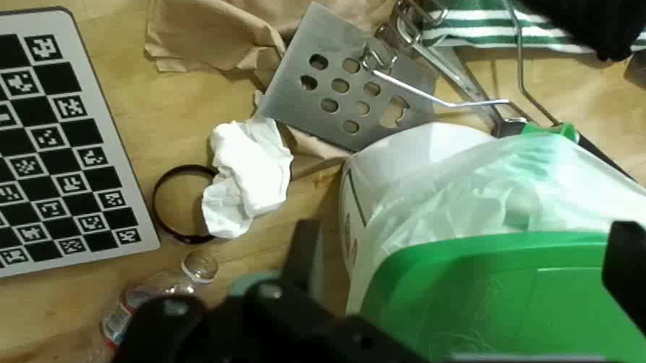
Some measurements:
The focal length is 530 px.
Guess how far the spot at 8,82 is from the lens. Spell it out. twenty-six centimetres
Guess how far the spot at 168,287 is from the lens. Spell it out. thirty-seven centimetres
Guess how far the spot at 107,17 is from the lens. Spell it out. thirty centimetres
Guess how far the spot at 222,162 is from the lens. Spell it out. thirty-two centimetres
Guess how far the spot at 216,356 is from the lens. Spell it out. eleven centimetres
